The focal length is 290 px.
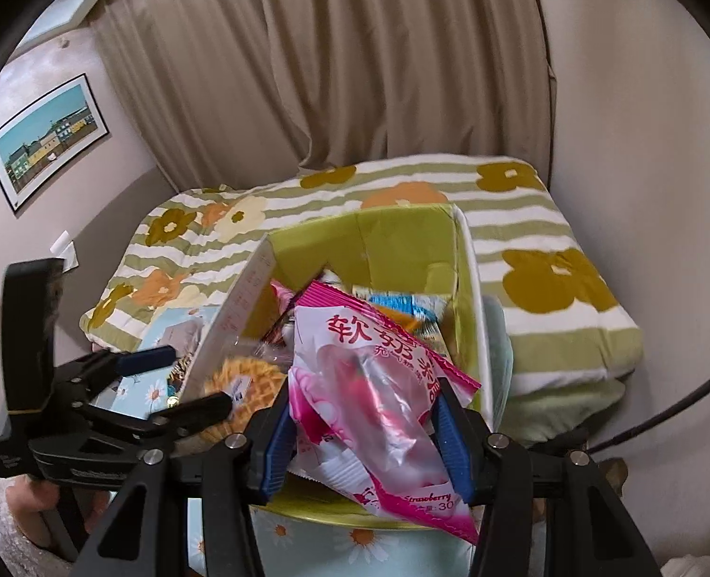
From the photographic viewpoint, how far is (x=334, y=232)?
36.8 cm

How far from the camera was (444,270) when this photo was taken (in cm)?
35.7

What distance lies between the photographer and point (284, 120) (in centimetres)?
128.1

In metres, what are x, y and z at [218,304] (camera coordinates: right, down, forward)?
(-0.398, 0.040, 0.782)

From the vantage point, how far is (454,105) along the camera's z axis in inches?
41.43

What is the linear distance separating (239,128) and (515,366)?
1623 millimetres

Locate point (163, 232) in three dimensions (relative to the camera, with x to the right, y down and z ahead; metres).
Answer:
(-0.967, -0.302, 1.223)

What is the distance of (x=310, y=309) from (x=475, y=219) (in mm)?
771

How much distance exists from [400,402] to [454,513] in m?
0.05

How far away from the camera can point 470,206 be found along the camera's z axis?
822 millimetres

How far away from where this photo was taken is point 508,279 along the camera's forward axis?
54.7cm

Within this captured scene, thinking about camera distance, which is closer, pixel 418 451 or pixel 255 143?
pixel 418 451

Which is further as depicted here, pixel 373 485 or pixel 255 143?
pixel 255 143

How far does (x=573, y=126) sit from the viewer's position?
70.3 centimetres

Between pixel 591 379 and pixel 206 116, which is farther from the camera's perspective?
pixel 206 116

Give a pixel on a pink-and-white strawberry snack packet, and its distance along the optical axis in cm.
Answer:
(374,405), 8.7 cm

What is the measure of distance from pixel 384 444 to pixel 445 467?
23 millimetres

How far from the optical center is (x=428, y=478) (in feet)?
0.26
